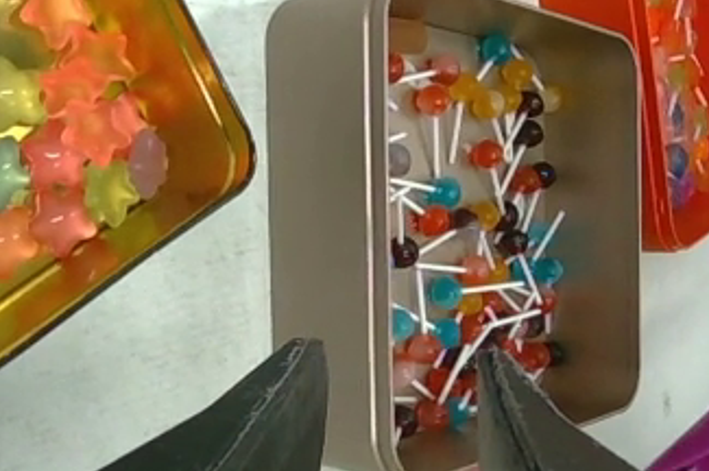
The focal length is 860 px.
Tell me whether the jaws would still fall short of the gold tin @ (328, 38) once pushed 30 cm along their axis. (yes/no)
No

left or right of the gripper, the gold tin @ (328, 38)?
Left.

